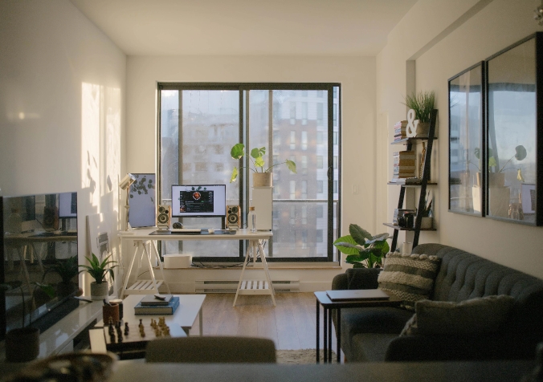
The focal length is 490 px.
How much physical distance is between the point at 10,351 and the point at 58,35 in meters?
2.49

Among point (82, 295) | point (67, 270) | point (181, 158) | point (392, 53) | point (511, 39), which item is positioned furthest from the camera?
point (181, 158)

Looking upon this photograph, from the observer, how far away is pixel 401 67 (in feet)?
15.5

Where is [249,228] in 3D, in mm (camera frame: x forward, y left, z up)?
(5469, 247, -418)

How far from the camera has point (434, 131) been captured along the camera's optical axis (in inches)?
156

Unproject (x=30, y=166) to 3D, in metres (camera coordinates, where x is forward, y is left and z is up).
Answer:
(3.41, 1.68, 0.17)

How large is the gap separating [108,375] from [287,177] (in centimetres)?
543

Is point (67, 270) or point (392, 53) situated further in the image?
point (392, 53)

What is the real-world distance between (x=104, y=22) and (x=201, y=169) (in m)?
2.03

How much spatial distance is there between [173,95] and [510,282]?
457 cm

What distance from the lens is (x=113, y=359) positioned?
612mm

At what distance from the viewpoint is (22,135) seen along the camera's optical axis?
10.8 feet

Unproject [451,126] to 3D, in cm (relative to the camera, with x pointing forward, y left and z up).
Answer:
(365, -134, 48)

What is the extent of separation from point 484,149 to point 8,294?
9.64 ft

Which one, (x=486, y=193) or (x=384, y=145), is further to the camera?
(x=384, y=145)

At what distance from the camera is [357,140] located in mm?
5816

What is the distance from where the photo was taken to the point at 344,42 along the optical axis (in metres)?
5.27

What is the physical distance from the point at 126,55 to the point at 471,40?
13.0 feet

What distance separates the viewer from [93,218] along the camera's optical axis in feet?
14.9

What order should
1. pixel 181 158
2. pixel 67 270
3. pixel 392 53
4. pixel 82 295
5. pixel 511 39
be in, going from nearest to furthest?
1. pixel 511 39
2. pixel 67 270
3. pixel 82 295
4. pixel 392 53
5. pixel 181 158

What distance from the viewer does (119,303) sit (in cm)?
304

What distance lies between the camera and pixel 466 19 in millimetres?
3375
